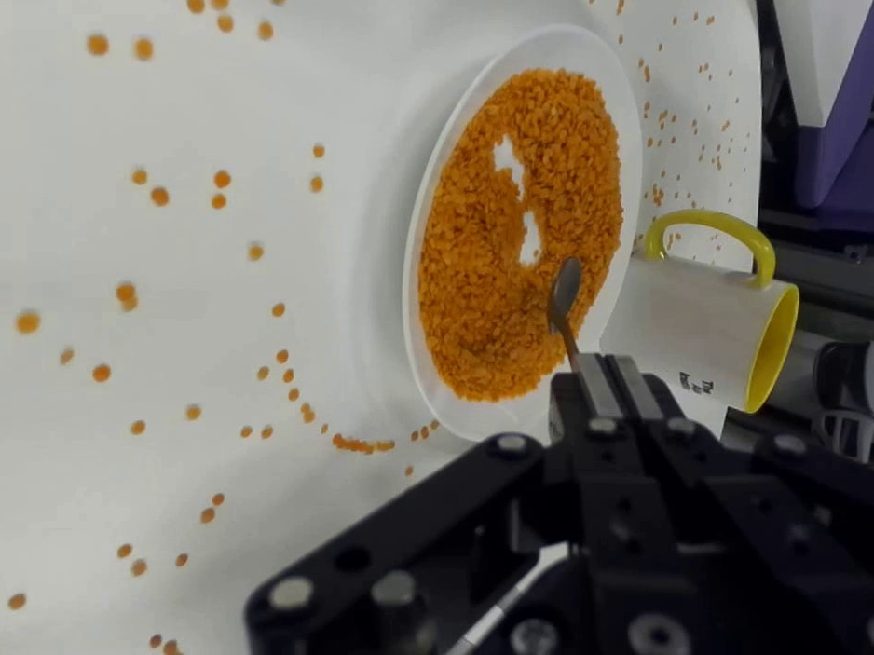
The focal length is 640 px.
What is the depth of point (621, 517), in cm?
9.1
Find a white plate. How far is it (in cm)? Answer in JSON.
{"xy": [561, 46], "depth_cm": 26.4}
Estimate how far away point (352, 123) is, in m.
0.21
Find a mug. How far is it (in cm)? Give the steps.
Pixel: (702, 322)
Opposite edges: (680, 386), (739, 219)
Apparent span = sqrt((739 - 680)^2 + (386 - 219)^2) = 177 px
Physical span ≈ 10.4 cm
Distance from the camera = focal length * physical span / apparent span = 640 * 10.4 / 177 = 37.6 cm
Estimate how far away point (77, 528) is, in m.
0.17
